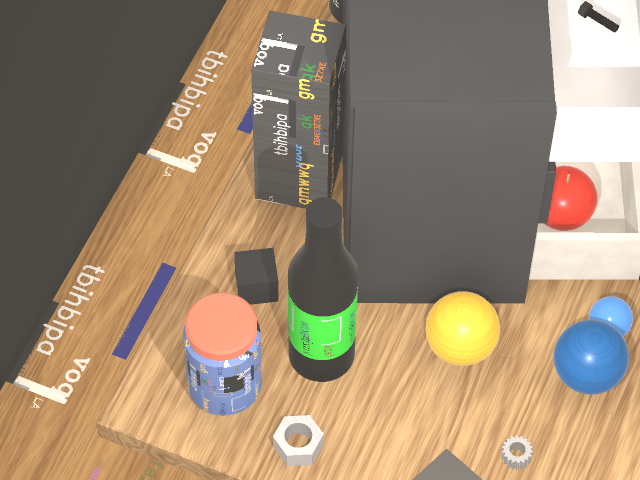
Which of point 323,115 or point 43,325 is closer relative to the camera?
point 323,115

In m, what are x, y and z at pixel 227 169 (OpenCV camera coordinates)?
(-0.124, -0.095, 2.950)

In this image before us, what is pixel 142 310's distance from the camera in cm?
283.0

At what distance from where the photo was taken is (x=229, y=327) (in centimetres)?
186.7

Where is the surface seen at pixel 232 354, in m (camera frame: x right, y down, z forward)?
(-0.074, 0.097, 1.858)

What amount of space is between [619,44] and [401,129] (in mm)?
252

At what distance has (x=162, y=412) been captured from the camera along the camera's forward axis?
1949 mm

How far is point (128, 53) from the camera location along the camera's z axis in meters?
2.781

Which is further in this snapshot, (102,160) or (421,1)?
(102,160)

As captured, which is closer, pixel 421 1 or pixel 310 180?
pixel 421 1

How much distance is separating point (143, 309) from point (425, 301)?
88.4 cm

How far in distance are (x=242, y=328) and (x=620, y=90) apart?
385mm

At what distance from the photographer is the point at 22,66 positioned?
245.2 centimetres

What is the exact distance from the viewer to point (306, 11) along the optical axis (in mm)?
3097

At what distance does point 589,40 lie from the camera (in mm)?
1920

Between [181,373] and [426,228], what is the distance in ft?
0.857

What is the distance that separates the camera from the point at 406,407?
1954mm
